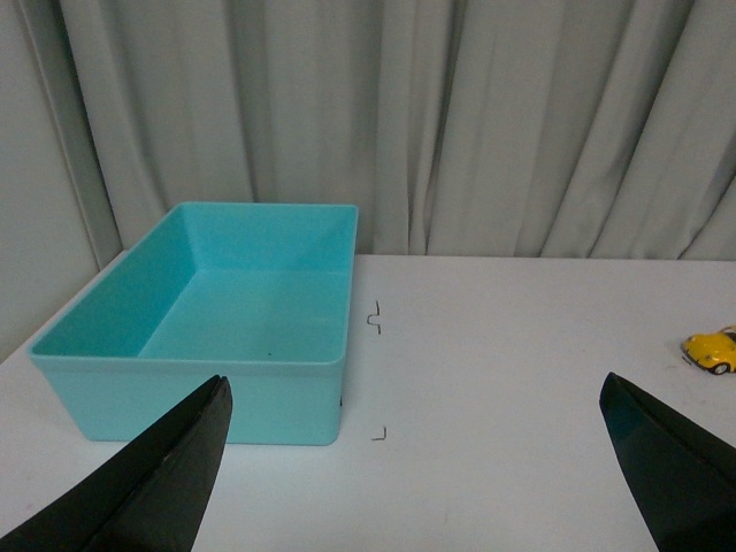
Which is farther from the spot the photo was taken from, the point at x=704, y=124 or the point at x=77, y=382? The point at x=704, y=124.
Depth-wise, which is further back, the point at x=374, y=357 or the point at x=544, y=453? The point at x=374, y=357.
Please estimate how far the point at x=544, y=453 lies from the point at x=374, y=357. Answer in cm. 19.2 cm.
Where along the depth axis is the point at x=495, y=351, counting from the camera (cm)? 52.1 cm.
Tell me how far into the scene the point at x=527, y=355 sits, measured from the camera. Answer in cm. 51.4 cm.
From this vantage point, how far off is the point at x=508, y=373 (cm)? 48.5 cm.
